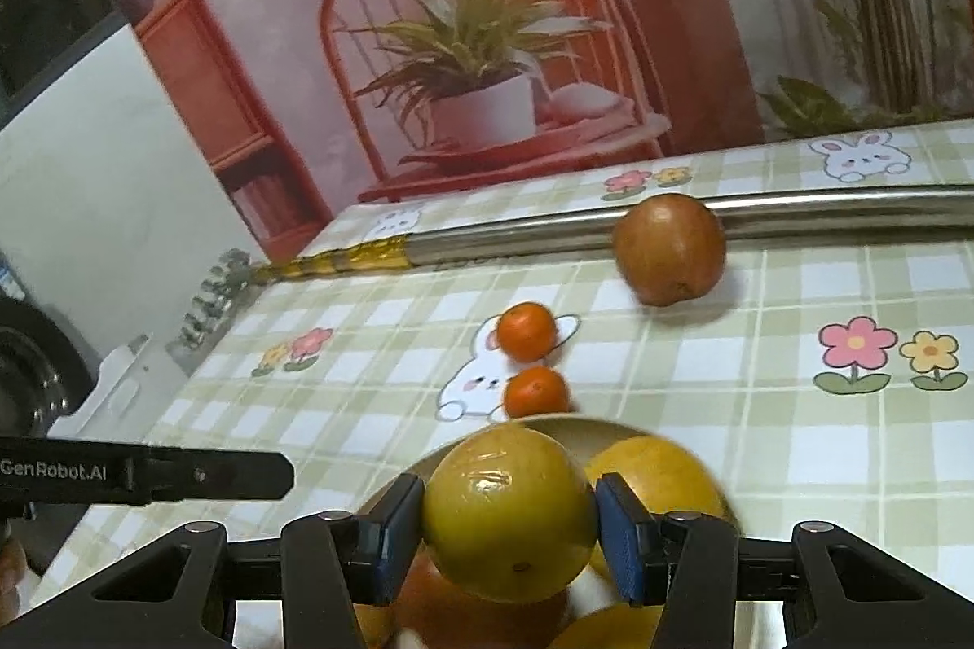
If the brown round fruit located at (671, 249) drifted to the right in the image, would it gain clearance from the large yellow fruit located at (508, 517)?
yes

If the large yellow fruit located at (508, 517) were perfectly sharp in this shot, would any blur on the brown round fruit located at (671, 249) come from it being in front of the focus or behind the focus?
behind the focus

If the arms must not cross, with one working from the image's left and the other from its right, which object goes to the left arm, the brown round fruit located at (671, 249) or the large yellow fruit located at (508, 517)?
the large yellow fruit

